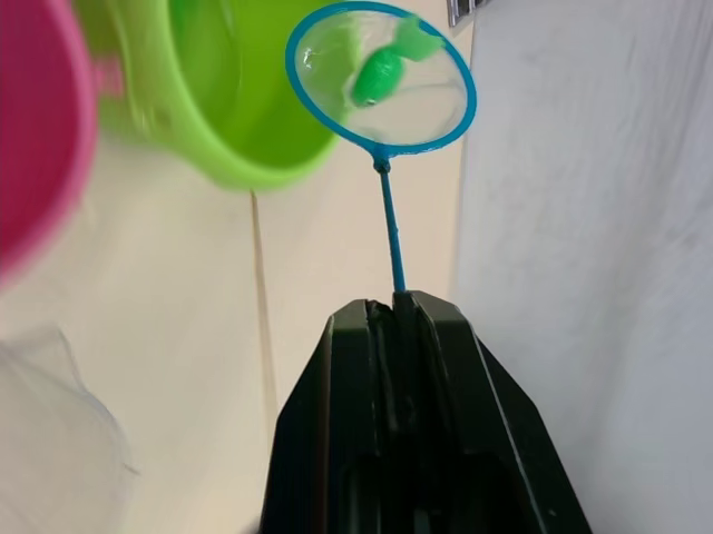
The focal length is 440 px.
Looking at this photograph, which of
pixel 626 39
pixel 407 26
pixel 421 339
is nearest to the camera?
pixel 421 339

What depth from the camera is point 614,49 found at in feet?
1.503

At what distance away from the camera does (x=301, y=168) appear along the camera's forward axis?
0.698ft

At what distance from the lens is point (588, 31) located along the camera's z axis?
0.462 meters

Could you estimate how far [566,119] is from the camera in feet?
1.665

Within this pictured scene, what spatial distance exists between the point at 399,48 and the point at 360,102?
29 millimetres

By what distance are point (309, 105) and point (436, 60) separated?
0.192ft

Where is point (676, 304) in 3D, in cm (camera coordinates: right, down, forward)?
(38.0, 4.8, 51.1)

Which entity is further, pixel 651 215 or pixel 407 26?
pixel 651 215

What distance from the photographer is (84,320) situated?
0.206 meters

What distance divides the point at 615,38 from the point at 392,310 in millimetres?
519

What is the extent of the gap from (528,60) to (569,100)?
7.4 centimetres

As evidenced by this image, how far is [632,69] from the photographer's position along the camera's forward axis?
1.501 ft

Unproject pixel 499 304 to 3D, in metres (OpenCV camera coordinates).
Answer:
(0.205, 0.058, 0.623)

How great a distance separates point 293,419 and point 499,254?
55.7 cm

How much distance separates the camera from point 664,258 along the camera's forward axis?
0.504 meters

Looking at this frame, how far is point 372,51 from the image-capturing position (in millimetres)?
173

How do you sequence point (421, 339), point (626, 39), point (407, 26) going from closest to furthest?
point (421, 339) < point (407, 26) < point (626, 39)

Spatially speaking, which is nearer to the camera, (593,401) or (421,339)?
(421,339)

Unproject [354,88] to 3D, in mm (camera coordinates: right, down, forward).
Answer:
(-1, -69, 171)

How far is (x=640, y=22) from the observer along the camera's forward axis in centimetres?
43.7

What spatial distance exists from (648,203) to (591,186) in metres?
0.064
